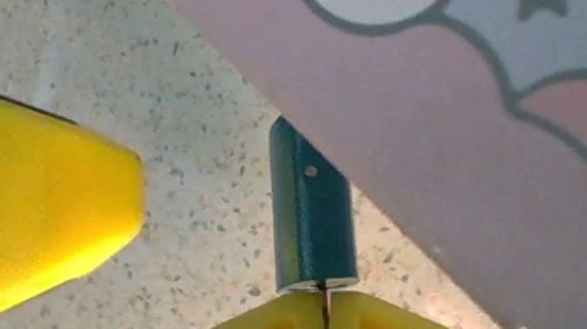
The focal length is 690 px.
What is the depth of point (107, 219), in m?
0.127
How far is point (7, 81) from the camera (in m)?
0.305
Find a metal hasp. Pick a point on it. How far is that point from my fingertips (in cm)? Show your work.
Where the fingertips would meet: at (328, 328), depth ≈ 9.3 cm
Metal hasp: at (312, 224), depth ≈ 9.0 cm
Ahead = object depth - fingertip depth = 9.0 - 9.3 = -0.3 cm
Right of the fingertips ≈ -0.2 cm
Down from the fingertips ≈ -1.5 cm
Straight-line distance = √(ahead² + right² + down²) = √((-0.3)² + (-0.2)² + (-1.5)²) = 1.5 cm
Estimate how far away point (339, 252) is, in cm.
8.9
